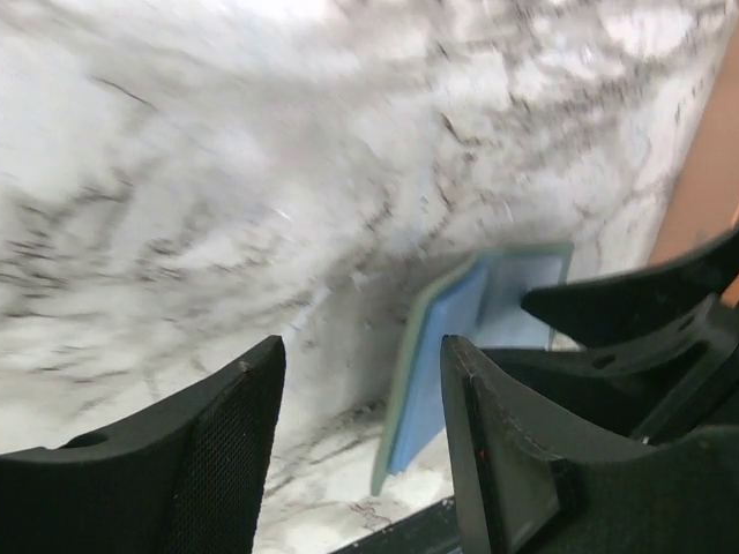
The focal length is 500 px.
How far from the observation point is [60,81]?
0.481 feet

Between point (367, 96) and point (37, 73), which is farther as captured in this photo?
point (367, 96)

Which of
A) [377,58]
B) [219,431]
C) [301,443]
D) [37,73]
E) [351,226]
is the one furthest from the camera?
[301,443]

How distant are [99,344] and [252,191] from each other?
7.7cm

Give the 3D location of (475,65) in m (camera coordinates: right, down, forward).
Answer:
(0.046, -0.092, 0.215)

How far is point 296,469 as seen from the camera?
0.253m

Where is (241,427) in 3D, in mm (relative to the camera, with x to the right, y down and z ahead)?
(-26, 30, 102)

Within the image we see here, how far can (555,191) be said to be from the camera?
10.72 inches

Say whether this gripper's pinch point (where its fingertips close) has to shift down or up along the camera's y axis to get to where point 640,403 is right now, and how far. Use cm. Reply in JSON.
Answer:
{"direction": "down", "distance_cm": 2.5}

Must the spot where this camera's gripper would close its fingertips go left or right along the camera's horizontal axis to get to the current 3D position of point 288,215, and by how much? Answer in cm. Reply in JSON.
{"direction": "left", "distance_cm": 3.0}

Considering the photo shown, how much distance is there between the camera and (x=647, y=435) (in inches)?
6.54

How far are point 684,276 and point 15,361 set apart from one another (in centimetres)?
26.9

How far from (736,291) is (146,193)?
24.8 centimetres

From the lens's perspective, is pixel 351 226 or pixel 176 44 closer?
pixel 176 44

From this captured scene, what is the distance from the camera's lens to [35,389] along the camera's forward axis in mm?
175

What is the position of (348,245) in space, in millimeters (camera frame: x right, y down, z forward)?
(-9, -14, 217)

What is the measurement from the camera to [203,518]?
0.081 meters

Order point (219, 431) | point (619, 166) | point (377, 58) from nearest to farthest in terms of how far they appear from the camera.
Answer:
point (219, 431) → point (377, 58) → point (619, 166)

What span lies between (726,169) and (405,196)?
0.226 metres

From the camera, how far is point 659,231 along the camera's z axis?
13.47 inches

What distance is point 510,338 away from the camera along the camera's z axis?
0.289 meters

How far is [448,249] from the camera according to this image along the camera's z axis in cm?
24.8

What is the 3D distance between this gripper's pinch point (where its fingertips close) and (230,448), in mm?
61

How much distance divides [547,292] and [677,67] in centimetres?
15.5

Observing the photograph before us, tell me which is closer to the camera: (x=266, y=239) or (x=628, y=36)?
(x=266, y=239)

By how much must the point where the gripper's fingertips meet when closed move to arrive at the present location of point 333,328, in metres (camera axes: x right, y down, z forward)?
(-0.014, 0.003, 0.081)

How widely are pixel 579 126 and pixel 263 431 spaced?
0.229 m
